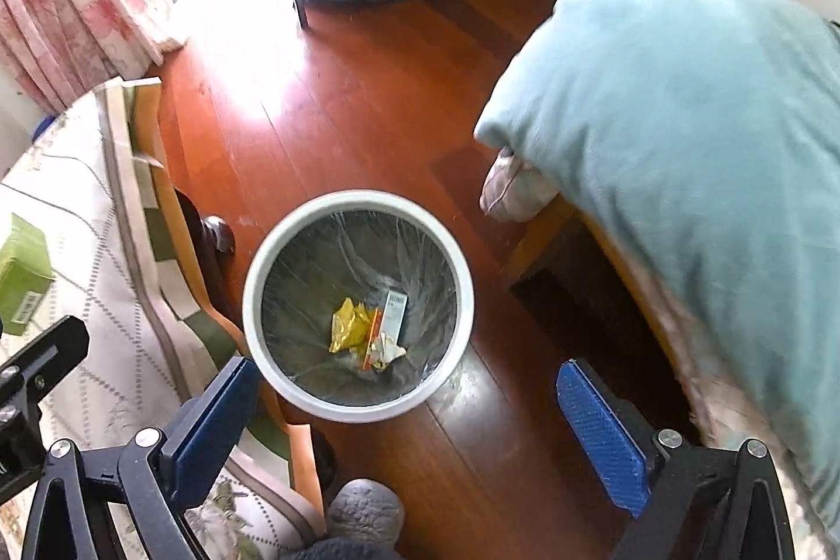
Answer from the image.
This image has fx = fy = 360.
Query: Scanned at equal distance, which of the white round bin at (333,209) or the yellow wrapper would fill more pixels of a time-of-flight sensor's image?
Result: The white round bin.
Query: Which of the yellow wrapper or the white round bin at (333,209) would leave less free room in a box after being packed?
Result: The white round bin.
